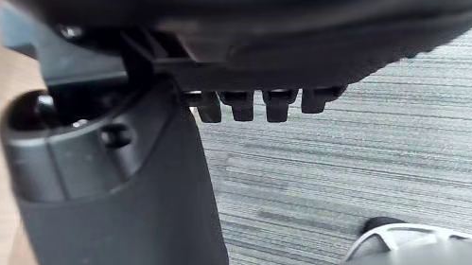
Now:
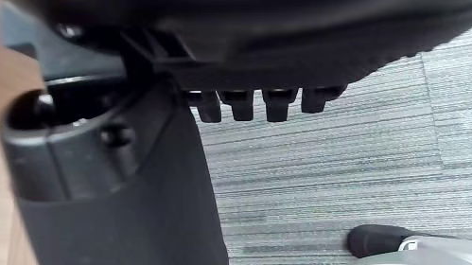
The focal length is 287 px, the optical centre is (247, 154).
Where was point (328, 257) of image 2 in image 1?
[341, 240]
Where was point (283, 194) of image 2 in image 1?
[310, 169]
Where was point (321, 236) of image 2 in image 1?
[338, 217]
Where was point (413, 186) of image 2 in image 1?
[447, 190]
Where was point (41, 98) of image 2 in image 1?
on the gripper
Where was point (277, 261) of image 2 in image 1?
[289, 231]
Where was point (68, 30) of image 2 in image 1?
on the gripper
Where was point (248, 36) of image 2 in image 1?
on the gripper
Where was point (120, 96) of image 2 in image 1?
on the gripper
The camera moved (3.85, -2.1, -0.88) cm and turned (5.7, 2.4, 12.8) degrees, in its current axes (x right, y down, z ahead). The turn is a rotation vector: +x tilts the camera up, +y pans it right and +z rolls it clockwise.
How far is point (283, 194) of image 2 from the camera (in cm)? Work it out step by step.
Same point in image 1: (310, 169)
Lens distortion: small
Corrected for the turn = (310, 169) rotated by (-5.7, -2.4, -12.8) degrees = (303, 184)
Shift in x = 303 - 283 = 20 px
Pixels from centre = 303 - 247 = 56 px
Depth = (focal length × move right - pixels from centre × move ahead) / shift = (287 × 3.85 - 56 × (-0.88)) / 20 = (1104.95 - (-49.28)) / 20 = 1154.23 / 20 = 57.7 cm
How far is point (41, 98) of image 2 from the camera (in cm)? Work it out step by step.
Same point in image 1: it moves with the camera, so can't triangulate
Depth ≈ 5.7 cm
